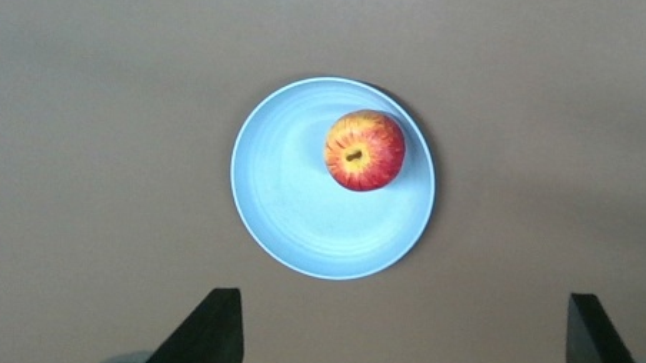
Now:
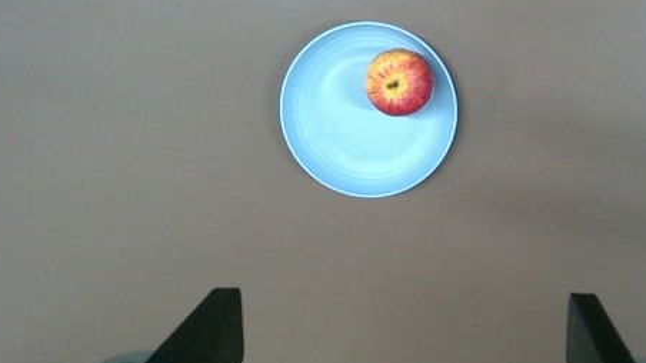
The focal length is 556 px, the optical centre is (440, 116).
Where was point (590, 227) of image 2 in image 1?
hidden
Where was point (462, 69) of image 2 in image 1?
[444, 133]
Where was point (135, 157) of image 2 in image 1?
[79, 216]
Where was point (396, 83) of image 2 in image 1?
[359, 154]
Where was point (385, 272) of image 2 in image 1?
[351, 360]
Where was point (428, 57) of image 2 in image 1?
[400, 120]
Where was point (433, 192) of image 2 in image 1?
[408, 273]
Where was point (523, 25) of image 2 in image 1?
[518, 83]
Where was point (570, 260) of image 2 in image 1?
hidden
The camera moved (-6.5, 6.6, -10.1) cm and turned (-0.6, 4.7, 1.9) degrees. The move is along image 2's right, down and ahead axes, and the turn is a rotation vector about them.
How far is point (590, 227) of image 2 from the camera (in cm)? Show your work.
In image 1: hidden, so can't triangulate
Depth ≈ 66.7 cm
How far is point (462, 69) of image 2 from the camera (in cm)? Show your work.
In image 1: (444, 133)
Lens distortion: small
Corrected for the turn = (444, 133) rotated by (0.6, -4.7, -1.9) degrees = (399, 128)
Parallax in x = 399 - 462 = -63 px
Pixels from centre = 399 - 440 = -41 px
Depth = (focal length × move right - pixels from centre × move ahead) / parallax = (556 × (-6.5) - (-41) × (-10.1)) / (-63) = (-3614 - 414.1) / (-63) = -4028.1 / (-63) = 63.9 cm
